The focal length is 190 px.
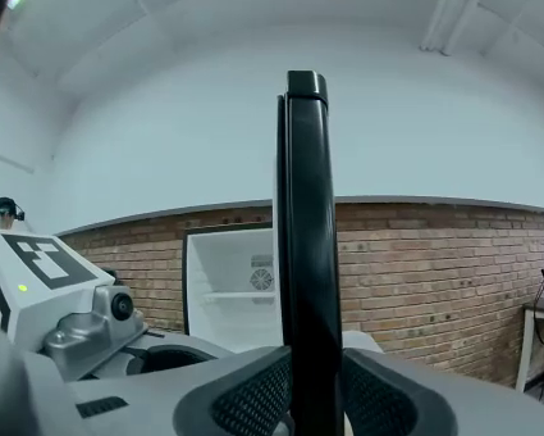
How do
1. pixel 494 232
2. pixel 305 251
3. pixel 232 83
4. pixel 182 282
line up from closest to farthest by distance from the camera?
pixel 305 251
pixel 182 282
pixel 494 232
pixel 232 83

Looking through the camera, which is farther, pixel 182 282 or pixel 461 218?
pixel 461 218

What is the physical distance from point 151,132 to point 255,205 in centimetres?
98.7

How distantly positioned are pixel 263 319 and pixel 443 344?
1.002 m

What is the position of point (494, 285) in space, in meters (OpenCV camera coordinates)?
(1.316, 0.347, 0.639)

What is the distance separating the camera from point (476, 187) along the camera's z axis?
0.722 m

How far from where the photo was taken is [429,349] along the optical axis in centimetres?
66.3

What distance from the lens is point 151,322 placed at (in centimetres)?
106.9

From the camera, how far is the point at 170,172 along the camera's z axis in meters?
1.146

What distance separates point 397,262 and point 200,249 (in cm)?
91.5

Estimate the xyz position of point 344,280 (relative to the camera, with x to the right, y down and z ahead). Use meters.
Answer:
(0.359, 0.306, 0.881)

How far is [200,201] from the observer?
1.039 metres

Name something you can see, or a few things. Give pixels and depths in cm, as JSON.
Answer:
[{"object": "brick wall", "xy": [444, 277], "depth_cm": 75.2}]

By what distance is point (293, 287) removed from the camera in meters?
0.102

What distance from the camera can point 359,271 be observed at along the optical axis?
0.878 m

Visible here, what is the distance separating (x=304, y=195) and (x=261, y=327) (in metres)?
0.749

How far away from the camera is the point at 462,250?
2.494ft

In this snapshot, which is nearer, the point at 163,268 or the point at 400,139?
the point at 400,139
